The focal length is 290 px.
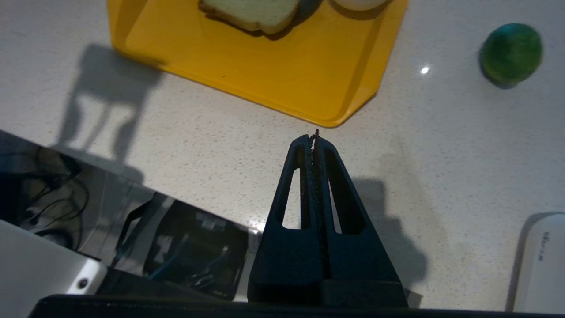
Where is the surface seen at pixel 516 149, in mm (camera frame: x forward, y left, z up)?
(371, -305, 15)

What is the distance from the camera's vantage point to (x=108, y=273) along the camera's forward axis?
32.9cm

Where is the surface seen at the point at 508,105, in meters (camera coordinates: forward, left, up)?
(0.385, -0.305, 0.076)

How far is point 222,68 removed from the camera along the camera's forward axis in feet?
1.375

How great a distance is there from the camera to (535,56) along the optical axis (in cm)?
34.7

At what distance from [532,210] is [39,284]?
0.592m

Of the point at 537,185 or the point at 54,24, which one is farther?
the point at 54,24

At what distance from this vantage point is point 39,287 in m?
0.316

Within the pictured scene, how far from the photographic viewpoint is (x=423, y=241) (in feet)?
1.166

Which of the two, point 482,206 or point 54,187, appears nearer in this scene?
point 482,206

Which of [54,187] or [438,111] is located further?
[54,187]

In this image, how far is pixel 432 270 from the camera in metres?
0.348

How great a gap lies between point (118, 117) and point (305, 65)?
0.938 feet

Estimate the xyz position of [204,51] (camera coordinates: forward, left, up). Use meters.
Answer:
(0.427, 0.120, 0.165)

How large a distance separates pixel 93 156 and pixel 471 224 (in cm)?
51.9

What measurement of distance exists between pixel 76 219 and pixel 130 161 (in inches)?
42.11

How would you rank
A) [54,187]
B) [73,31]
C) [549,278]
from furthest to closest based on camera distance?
[54,187], [73,31], [549,278]

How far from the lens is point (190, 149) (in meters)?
0.398

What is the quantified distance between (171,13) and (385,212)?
43.2 cm

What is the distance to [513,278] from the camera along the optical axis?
34.1 cm

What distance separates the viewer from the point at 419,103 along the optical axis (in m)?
0.394

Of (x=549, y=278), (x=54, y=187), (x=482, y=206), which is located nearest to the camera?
(x=549, y=278)

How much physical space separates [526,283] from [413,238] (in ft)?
0.387
